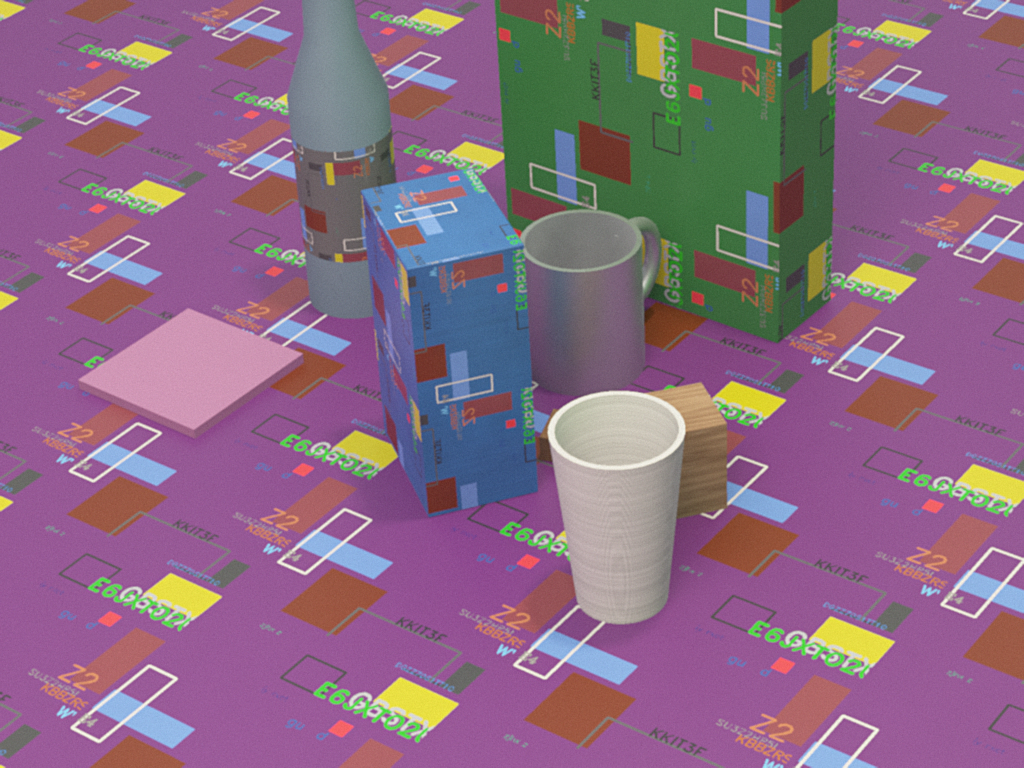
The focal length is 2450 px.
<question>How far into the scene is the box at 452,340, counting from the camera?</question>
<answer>1.26 metres</answer>
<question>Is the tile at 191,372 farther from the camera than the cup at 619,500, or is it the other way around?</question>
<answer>the tile</answer>
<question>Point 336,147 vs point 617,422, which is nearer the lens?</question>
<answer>point 617,422</answer>
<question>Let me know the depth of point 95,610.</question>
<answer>1.27 metres</answer>
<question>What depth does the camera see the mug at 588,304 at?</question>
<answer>1.37 metres</answer>
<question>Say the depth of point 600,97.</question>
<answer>1.44 metres</answer>
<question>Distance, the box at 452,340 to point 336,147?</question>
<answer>0.21 metres</answer>
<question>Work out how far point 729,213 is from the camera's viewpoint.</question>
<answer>1.42 metres</answer>
